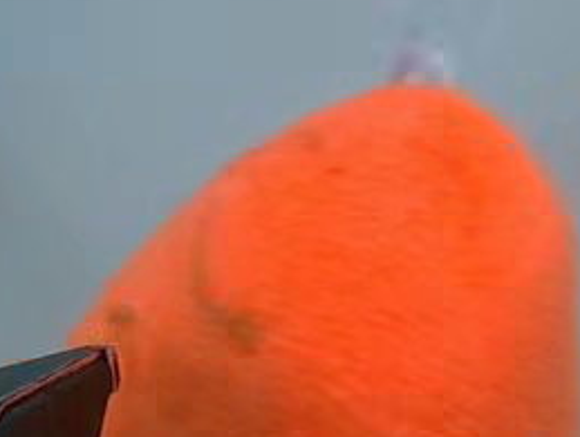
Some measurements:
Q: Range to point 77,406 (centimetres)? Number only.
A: 8.9
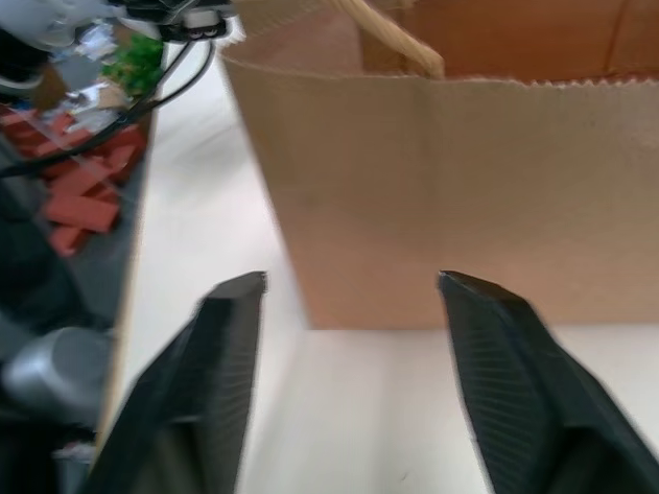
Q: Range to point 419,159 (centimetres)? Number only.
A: 10.7
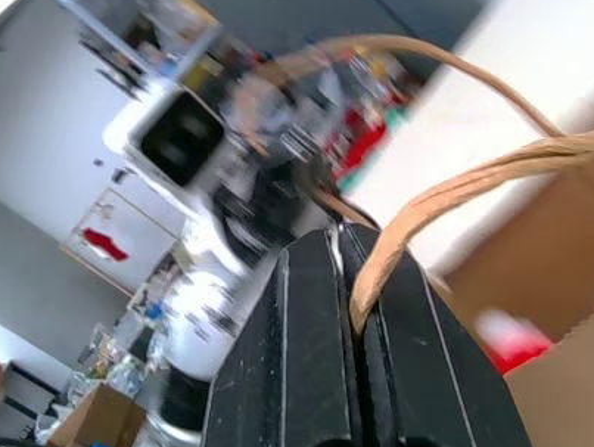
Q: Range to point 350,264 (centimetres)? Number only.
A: 8.0
